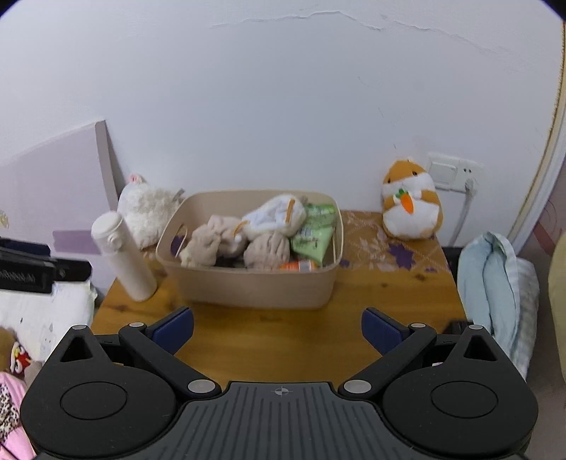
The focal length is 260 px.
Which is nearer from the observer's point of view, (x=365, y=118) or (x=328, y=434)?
(x=328, y=434)

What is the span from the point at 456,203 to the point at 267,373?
0.60 m

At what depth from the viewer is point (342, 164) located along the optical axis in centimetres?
55.7

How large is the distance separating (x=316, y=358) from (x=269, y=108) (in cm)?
47.2

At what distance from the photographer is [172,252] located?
440 mm

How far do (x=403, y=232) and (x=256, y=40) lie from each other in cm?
48.9

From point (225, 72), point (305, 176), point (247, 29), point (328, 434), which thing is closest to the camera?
point (328, 434)

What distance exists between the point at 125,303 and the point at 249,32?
1.901 feet

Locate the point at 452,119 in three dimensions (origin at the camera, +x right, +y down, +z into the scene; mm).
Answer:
(369, -279, 444)

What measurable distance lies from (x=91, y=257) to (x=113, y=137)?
1.283ft

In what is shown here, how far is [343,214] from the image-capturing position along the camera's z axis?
0.62 meters

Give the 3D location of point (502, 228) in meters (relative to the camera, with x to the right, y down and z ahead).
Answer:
(0.678, -0.057, 0.611)

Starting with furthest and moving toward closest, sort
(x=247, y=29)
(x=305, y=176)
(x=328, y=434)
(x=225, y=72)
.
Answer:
(x=305, y=176), (x=225, y=72), (x=247, y=29), (x=328, y=434)

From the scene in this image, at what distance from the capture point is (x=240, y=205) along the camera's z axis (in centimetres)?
51.8

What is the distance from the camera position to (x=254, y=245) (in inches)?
15.81

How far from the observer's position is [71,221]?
60.4 cm

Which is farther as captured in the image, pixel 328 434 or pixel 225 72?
pixel 225 72

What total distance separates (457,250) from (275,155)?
0.53m

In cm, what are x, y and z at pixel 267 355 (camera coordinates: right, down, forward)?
(-2.6, 16.6, 38.3)

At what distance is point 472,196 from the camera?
526 mm

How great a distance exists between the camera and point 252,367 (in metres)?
0.37

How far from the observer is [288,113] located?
49.1 cm
